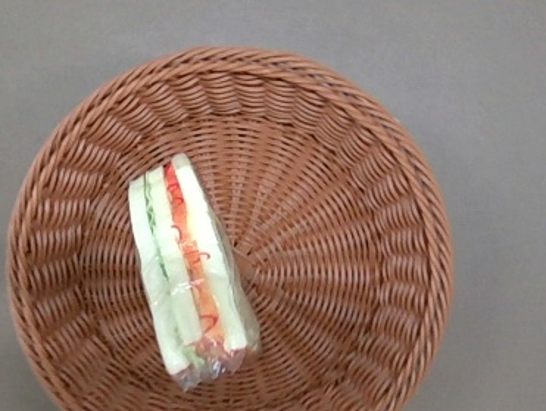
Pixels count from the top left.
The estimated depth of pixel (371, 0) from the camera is 16.5 in.
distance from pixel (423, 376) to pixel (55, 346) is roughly 9.8 in
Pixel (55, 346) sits 14.8 in from the camera.
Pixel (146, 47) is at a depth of 16.3 in.
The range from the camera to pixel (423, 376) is 14.7 in.
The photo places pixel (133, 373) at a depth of 16.3 in.
